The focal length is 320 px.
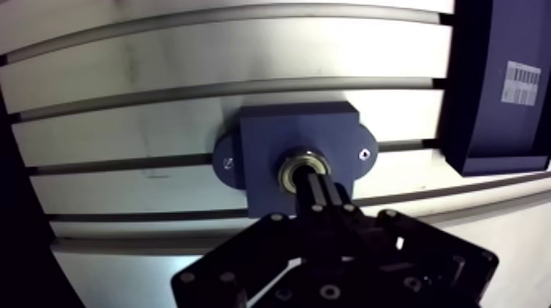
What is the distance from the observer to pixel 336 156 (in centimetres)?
20.1

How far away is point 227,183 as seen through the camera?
22.2cm

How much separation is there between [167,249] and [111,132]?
10.9 centimetres

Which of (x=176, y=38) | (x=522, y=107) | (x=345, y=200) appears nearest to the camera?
(x=345, y=200)

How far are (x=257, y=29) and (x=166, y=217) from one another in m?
0.164

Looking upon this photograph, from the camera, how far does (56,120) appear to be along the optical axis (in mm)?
203

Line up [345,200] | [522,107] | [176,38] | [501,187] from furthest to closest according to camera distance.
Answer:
[501,187] > [522,107] > [176,38] > [345,200]

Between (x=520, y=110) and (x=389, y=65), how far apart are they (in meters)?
0.146

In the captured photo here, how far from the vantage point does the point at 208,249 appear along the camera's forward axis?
251 millimetres

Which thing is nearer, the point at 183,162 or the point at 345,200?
the point at 345,200

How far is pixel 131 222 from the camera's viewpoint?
248 millimetres

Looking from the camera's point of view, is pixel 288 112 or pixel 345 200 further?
pixel 288 112

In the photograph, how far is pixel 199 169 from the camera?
228mm

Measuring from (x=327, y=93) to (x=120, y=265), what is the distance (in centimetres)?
22.8

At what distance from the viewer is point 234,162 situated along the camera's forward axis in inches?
8.45

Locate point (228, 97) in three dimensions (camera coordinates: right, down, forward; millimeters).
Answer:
(-23, -39, 206)

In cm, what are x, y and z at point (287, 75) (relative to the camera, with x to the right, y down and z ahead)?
(1.6, -5.3, 20.1)

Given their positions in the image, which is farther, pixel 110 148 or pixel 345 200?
pixel 110 148

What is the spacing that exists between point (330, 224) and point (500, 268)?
346 millimetres

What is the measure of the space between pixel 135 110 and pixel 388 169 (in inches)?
7.70

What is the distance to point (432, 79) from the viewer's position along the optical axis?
0.214 metres

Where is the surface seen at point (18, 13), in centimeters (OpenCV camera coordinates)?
(-18.2, -10.7, 16.3)

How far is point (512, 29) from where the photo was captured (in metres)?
0.180
